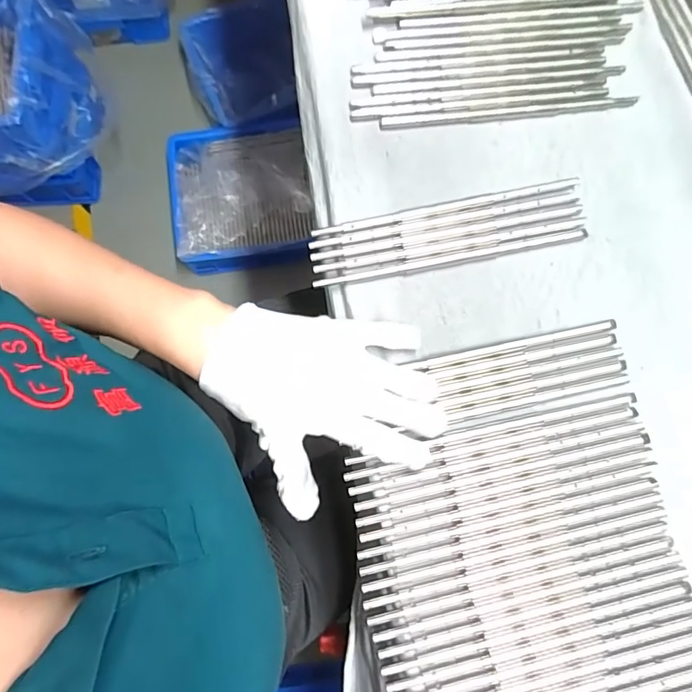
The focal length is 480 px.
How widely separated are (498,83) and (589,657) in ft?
1.39

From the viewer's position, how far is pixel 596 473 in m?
0.34

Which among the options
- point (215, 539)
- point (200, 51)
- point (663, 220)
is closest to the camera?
point (215, 539)

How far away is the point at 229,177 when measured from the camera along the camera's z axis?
3.331ft

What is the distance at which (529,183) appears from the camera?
37.9 centimetres

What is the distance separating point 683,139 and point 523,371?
237 millimetres

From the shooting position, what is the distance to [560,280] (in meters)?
0.37

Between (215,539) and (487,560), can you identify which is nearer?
(215,539)

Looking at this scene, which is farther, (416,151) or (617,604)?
(416,151)

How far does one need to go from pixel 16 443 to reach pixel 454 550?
0.858ft

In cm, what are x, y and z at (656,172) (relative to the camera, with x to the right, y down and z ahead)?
(24.7, -13.8, 38.5)

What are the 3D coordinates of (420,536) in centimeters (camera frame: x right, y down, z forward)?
(5.0, 12.8, 32.6)

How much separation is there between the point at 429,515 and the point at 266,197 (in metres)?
0.86

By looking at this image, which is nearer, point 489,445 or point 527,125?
point 489,445

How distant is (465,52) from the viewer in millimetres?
402

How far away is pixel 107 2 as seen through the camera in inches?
41.55

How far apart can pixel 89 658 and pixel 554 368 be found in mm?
316

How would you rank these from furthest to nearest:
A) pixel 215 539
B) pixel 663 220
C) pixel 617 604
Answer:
pixel 663 220 > pixel 617 604 > pixel 215 539

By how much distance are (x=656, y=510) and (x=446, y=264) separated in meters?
0.23

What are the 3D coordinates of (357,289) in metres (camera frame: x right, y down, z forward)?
(0.009, -0.042, 0.365)

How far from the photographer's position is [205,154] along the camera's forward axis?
107.1 cm

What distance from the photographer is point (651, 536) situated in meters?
0.33

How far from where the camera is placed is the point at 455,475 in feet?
1.09
